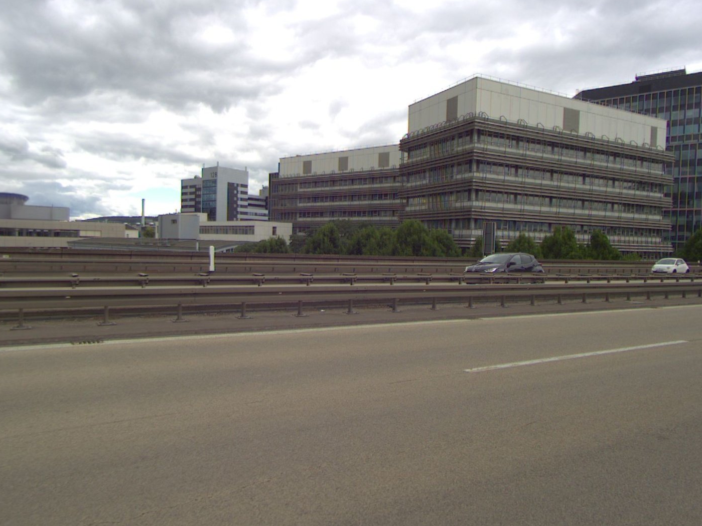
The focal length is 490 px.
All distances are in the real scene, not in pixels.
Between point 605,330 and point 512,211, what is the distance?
73.5 metres

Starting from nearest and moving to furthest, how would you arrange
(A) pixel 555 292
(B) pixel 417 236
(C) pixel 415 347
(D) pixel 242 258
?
(C) pixel 415 347 < (A) pixel 555 292 < (D) pixel 242 258 < (B) pixel 417 236

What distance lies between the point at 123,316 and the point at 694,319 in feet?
43.4

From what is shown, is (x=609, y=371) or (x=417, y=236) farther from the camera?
(x=417, y=236)

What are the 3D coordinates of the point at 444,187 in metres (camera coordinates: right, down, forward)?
(14.72, -11.60, 80.71)

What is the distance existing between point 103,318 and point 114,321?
0.31m

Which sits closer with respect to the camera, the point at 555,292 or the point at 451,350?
the point at 451,350

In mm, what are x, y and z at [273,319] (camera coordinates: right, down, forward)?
(-1509, 1048, 9473)

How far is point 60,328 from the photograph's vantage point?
7.51 meters

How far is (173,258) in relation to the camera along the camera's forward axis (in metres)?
22.9

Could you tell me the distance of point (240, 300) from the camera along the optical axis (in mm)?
9998

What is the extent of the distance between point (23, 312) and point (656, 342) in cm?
1108

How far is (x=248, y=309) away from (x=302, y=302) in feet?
5.01

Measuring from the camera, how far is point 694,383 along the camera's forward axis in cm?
627

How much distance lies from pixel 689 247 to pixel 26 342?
90.4 metres

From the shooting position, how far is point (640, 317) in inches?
502

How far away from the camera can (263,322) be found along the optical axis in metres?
9.33

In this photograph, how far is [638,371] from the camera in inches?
265

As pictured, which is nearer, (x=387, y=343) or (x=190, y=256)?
(x=387, y=343)

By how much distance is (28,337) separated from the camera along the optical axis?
23.2 ft

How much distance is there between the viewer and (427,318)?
10999mm

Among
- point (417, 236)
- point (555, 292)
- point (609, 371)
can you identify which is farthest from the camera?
point (417, 236)

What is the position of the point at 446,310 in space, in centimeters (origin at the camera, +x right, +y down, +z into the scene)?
(226, 109, 1212)
